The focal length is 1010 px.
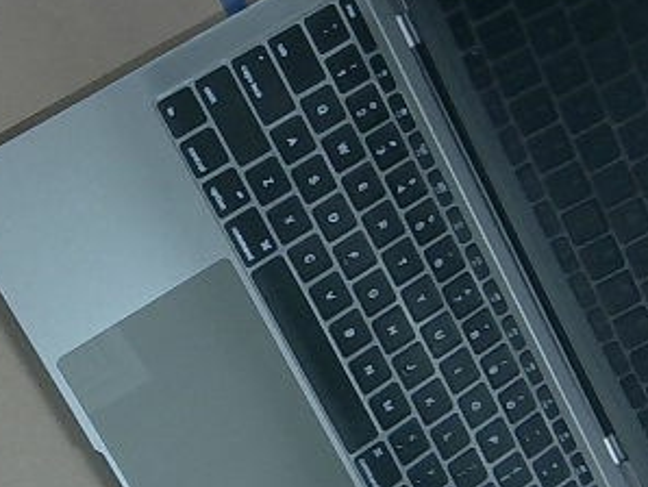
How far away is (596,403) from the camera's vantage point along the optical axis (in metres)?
0.501

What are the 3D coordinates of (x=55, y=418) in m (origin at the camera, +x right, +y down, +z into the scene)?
(-0.110, 0.072, 0.402)

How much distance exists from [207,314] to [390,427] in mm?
101

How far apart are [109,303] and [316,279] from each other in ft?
0.303

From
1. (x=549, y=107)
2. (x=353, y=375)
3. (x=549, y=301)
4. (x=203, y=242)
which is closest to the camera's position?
(x=549, y=107)

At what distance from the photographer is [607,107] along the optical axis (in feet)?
1.212

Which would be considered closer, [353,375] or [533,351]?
[353,375]

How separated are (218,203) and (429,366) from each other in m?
0.124

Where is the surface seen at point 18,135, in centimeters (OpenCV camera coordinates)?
(-12.2, -4.4, 39.6)

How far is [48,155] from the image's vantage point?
0.398 meters

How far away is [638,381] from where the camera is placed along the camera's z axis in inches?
18.01

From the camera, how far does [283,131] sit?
17.25 inches

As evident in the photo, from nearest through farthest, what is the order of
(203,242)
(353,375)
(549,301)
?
(203,242) < (353,375) < (549,301)

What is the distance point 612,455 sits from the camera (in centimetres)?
50.5

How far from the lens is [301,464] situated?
17.47 inches

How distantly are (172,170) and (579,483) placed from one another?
24.8 centimetres

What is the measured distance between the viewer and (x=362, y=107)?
0.453 meters

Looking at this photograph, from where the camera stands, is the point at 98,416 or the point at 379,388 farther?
the point at 379,388

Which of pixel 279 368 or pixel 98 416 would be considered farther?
pixel 279 368

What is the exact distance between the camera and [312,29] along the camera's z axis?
44.2cm

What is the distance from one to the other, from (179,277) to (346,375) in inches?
3.53

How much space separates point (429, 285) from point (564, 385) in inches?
3.38

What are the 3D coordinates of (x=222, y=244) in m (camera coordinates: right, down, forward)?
(-0.043, 0.000, 0.429)
